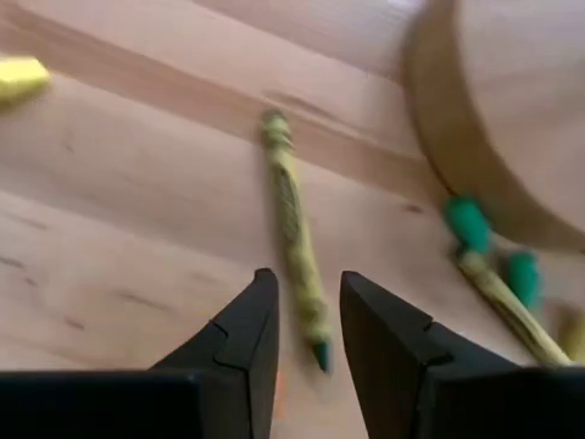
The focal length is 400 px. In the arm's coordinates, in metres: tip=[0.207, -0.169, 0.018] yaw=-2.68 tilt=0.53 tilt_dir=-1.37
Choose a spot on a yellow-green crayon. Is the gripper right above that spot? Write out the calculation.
Yellow-green crayon: at (293, 226)
Spot straight below the gripper: (294, 284)
Offset right in the image ≈ 0.000 m
Offset up in the image ≈ 0.021 m
Image right, in the arm's axes = (cos(yaw), sin(yaw)) = (cos(-2.68), sin(-2.68)) = (-0.895, -0.445)
Image up, in the arm's axes = (-sin(yaw), cos(yaw)) = (0.445, -0.895)
Move = offset right × image right + offset up × image up = 0.000 × (-0.895, -0.445) + 0.021 × (0.445, -0.895) = (0.009, -0.019) m
Target = tip + move = (0.207, -0.169) + (0.009, -0.019) = (0.216, -0.188) m
Length of the move = √(0.009² + (-0.019)²) = 0.021 m
Lined up (within 0.02 m)? 0.021 ≥ 0.02, so no
